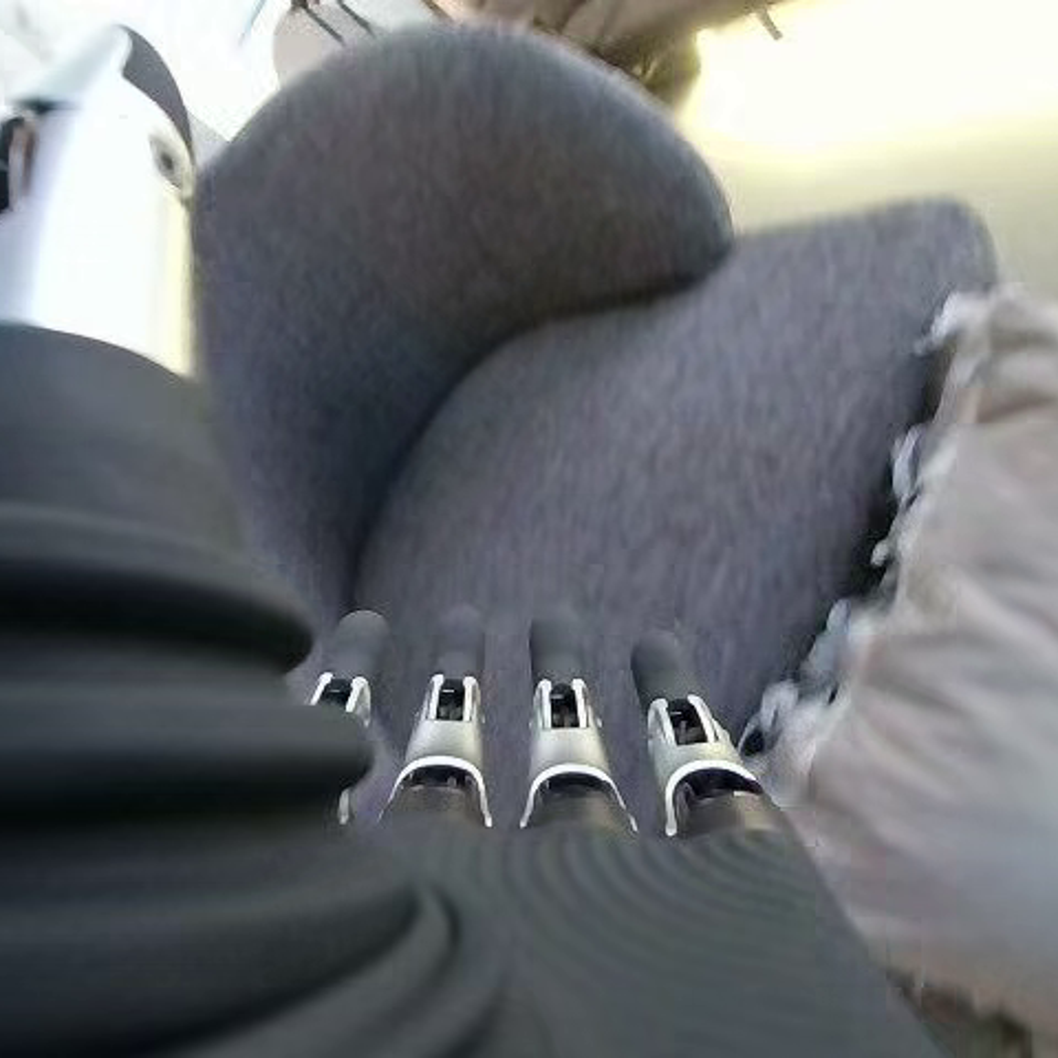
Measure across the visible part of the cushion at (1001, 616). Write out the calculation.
Physical size: about 37.7 cm
Edge pixels: (1001, 292), (1001, 1010)
Apparent size = 1010 - 292 = 718 px
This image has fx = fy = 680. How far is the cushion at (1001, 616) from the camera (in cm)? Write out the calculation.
Distance from the camera = focal length * physical size / apparent size = 680 * 37.7 / 718 = 35.7 cm
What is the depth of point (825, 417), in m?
0.425
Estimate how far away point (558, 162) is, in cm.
56.7
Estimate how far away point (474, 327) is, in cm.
78.9
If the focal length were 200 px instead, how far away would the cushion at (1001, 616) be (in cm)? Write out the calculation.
Distance from the camera = focal length * physical size / apparent size = 200 * 37.7 / 718 = 10.5 cm
